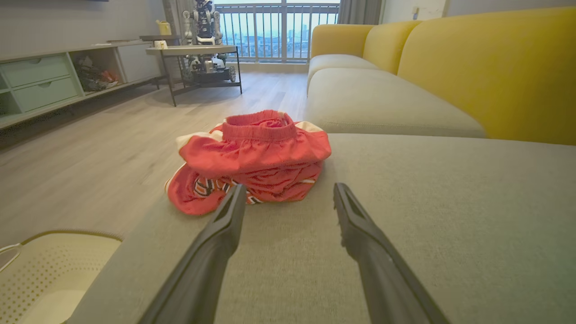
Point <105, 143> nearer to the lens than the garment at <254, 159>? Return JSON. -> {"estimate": false}
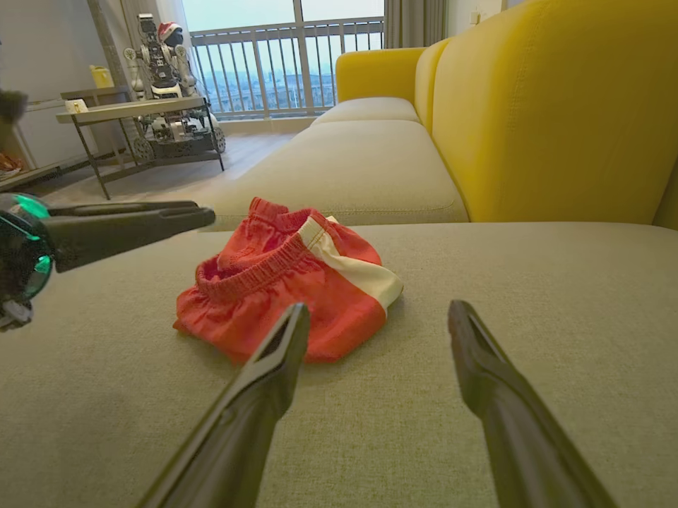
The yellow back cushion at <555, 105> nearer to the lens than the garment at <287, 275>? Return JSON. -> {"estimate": false}
